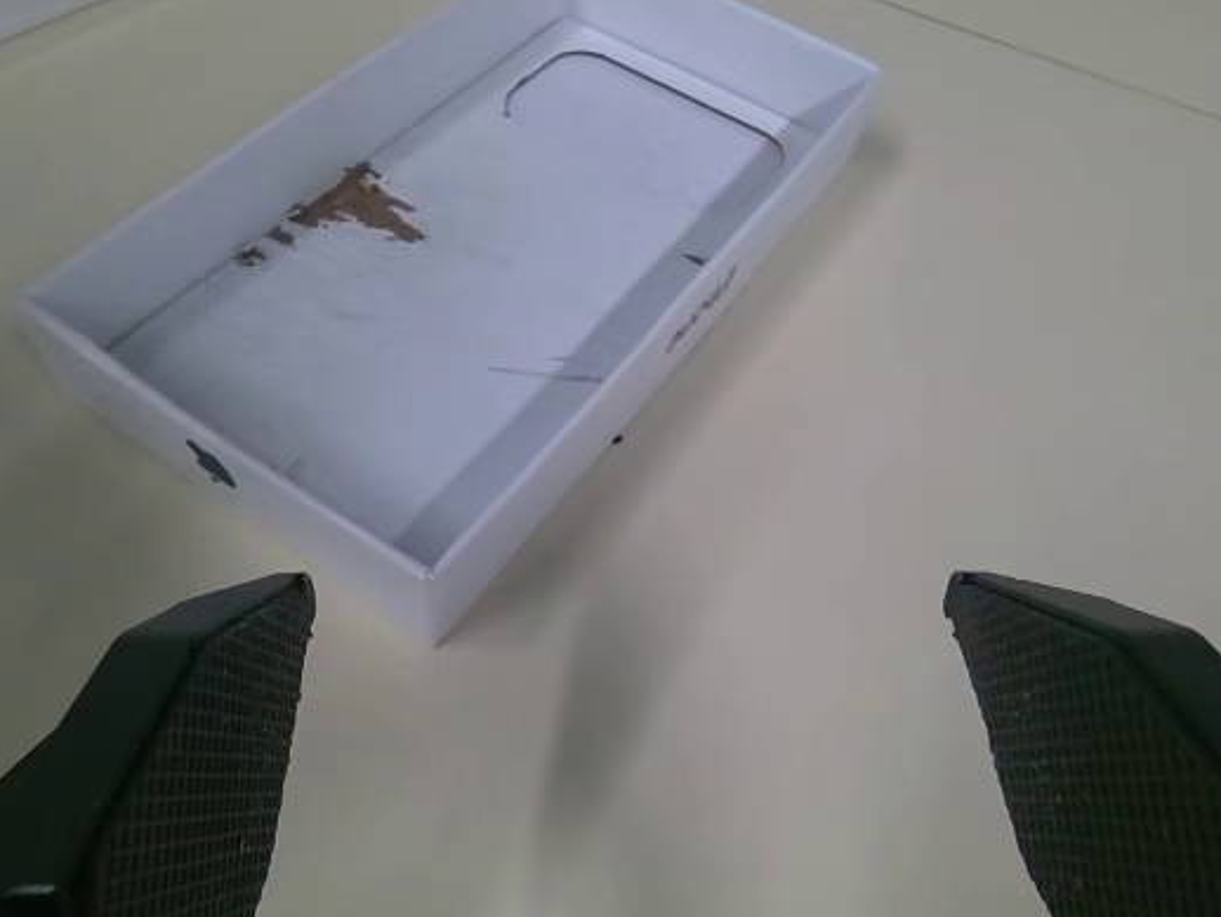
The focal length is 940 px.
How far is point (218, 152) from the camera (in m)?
0.245
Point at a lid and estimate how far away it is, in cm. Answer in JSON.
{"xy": [470, 260], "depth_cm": 22.9}
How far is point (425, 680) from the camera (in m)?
0.171
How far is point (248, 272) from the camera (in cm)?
22.2
